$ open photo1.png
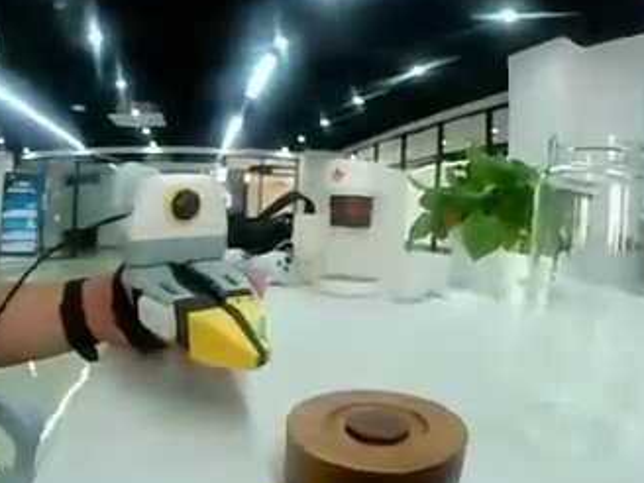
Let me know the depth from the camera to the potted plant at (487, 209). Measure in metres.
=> 0.74 meters
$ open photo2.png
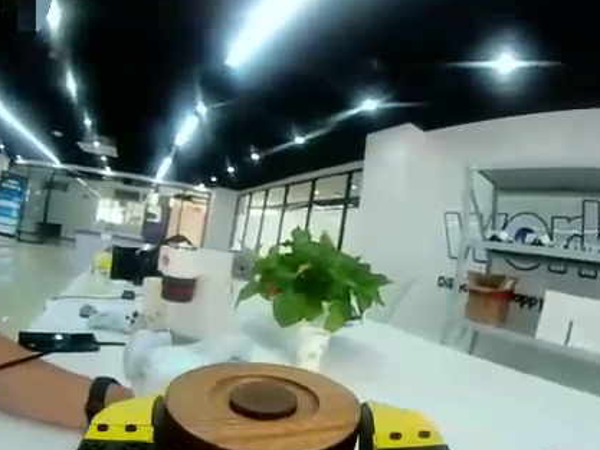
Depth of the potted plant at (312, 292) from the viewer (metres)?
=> 0.69 meters
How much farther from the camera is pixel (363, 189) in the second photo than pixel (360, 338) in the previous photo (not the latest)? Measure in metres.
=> 3.28 meters
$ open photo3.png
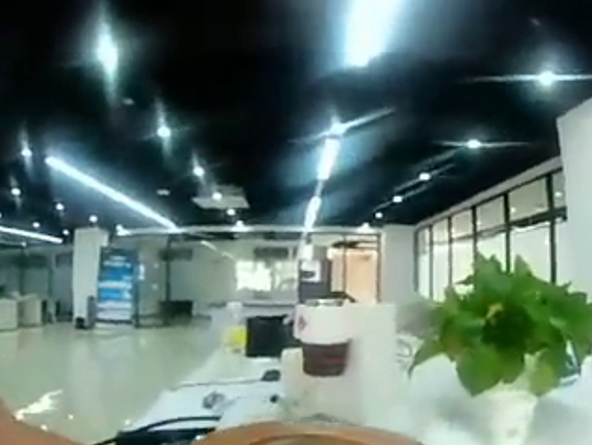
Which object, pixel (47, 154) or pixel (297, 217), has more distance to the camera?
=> pixel (297, 217)
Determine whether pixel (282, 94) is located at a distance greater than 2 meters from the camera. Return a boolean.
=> true
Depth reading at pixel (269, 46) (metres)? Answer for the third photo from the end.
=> 3.79 meters
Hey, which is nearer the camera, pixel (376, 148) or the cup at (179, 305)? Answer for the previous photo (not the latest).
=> the cup at (179, 305)
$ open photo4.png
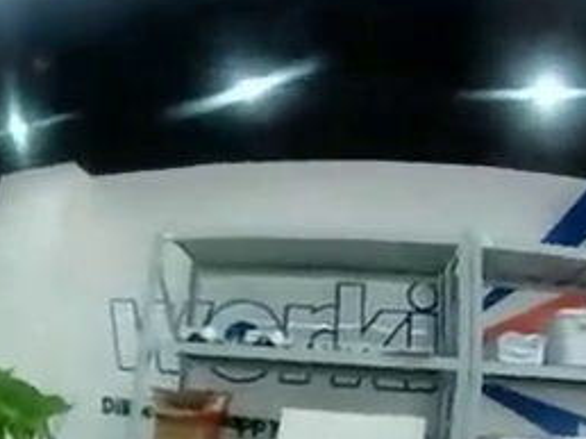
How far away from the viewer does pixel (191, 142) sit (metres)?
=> 3.34 meters
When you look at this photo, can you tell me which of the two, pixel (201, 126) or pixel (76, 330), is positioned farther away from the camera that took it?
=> pixel (201, 126)
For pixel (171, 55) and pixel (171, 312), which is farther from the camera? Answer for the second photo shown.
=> pixel (171, 55)
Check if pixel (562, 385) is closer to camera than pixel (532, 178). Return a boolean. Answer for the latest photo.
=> true
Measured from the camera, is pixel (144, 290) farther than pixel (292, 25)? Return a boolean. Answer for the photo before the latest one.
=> true
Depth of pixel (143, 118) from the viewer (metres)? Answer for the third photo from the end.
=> 3.99 meters
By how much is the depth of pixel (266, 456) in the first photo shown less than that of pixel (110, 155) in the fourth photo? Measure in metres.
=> 3.22 meters
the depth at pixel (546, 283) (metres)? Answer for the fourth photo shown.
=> 2.57 meters
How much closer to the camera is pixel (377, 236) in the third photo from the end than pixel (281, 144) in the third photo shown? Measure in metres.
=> 1.04 meters
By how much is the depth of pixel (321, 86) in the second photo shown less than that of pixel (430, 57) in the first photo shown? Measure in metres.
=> 0.77 meters
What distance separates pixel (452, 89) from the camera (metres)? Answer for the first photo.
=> 4.50 meters
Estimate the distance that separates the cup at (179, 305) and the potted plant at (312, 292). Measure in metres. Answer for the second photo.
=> 0.30 meters
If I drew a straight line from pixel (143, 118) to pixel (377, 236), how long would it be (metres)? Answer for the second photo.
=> 3.72 meters
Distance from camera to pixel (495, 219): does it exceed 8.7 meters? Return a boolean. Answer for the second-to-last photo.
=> false
